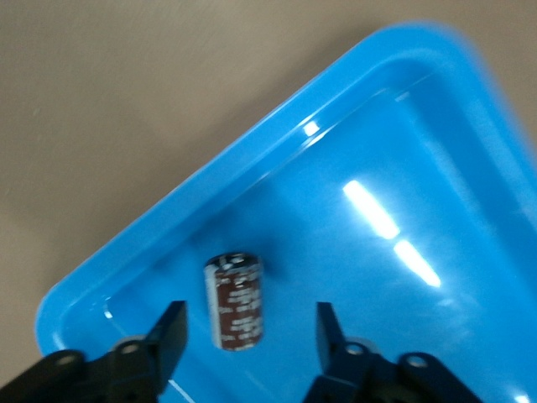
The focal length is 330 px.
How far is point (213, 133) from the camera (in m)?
0.18
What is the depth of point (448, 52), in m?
0.14
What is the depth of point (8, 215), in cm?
18.8
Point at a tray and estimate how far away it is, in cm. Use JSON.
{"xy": [381, 193], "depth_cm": 18.4}
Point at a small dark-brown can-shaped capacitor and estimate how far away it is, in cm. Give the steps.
Location: (232, 273)
Opposite edges: (233, 253), (234, 350)
Size in the image = sqrt((234 - 233)**2 + (350 - 253)**2) = 97 px
Real size ~ 5.3 cm
Distance from the camera = focal length * real size / size in the image = 330 * 5.3 / 97 = 18.0 cm
